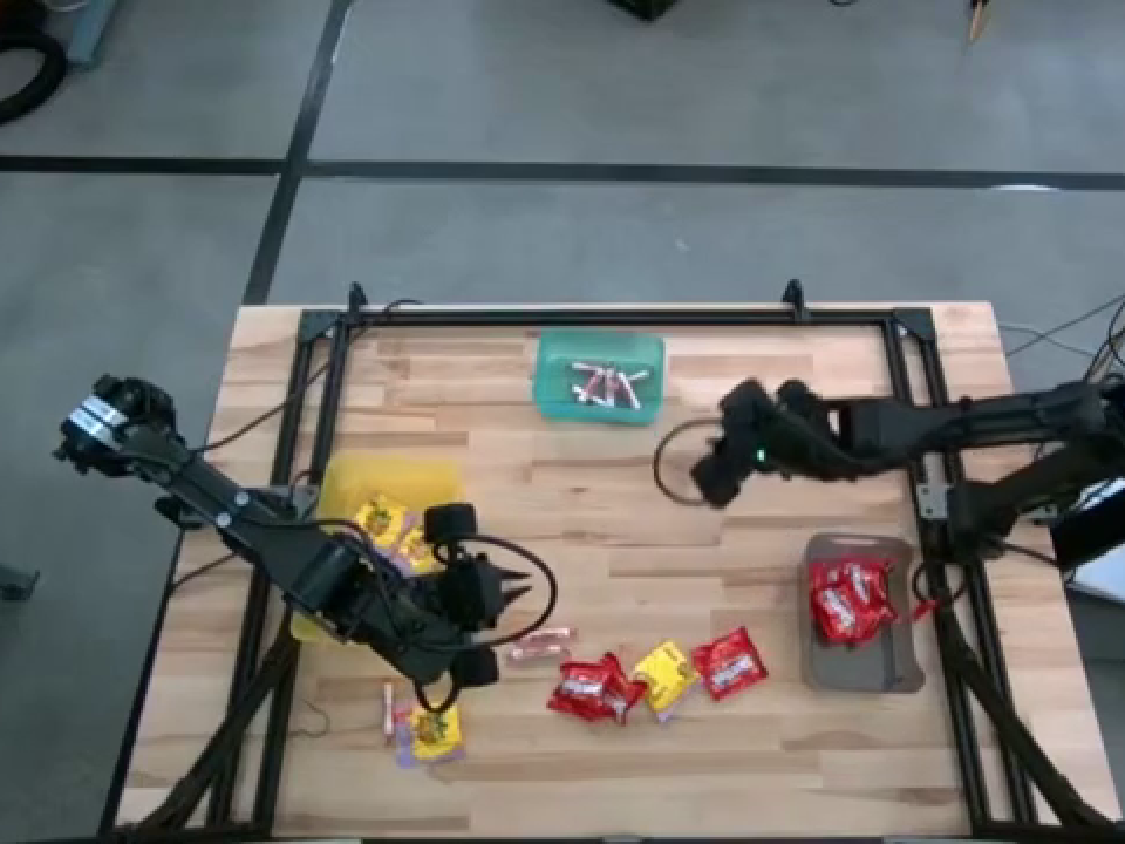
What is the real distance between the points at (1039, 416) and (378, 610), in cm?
62.0
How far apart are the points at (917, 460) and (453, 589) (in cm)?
47.2
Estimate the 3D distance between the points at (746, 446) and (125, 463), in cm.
56.9
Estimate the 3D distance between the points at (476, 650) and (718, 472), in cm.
32.8
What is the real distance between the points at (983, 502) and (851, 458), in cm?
25.0
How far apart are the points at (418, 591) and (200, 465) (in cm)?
22.9
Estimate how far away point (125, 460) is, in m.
0.64
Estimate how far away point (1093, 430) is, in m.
0.65
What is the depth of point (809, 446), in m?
0.76
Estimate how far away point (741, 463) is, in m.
0.88
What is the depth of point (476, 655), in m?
0.76
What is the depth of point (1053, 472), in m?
0.79
